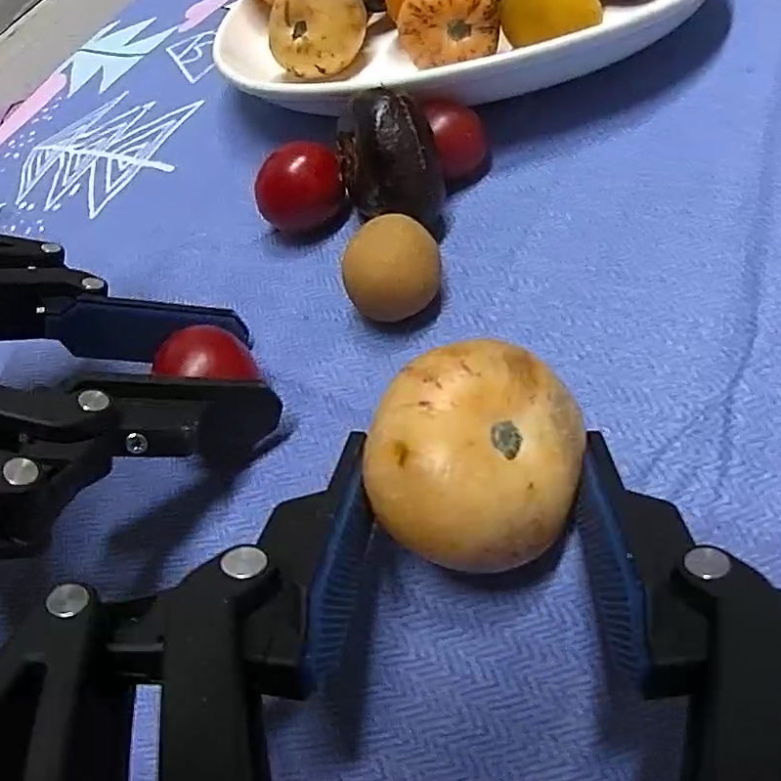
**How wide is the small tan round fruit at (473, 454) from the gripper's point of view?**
about 4 cm

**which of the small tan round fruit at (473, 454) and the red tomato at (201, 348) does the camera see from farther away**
the red tomato

